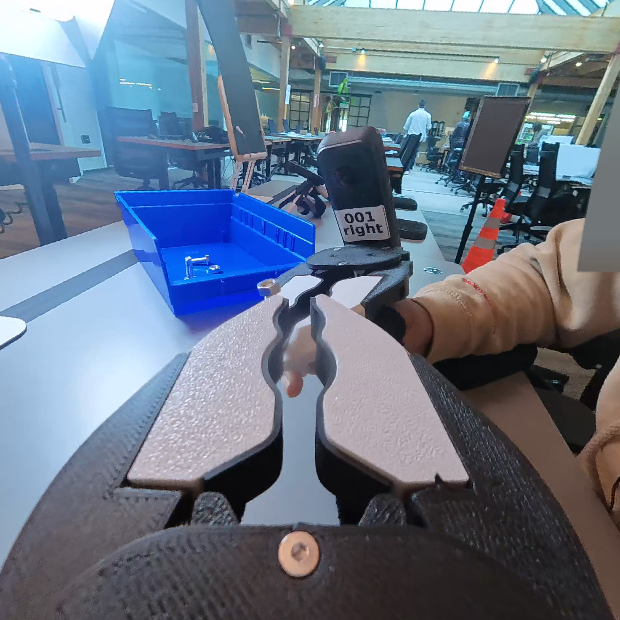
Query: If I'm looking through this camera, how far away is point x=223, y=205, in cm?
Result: I'd estimate 66cm.
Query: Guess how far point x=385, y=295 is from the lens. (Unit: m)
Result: Approximately 0.20m.
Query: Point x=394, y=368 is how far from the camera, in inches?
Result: Roughly 4in from the viewpoint.
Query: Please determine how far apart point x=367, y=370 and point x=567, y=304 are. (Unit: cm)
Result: Estimated: 38cm.
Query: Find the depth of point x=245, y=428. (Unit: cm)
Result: Estimated at 7cm.
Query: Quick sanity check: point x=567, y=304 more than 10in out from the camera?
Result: Yes
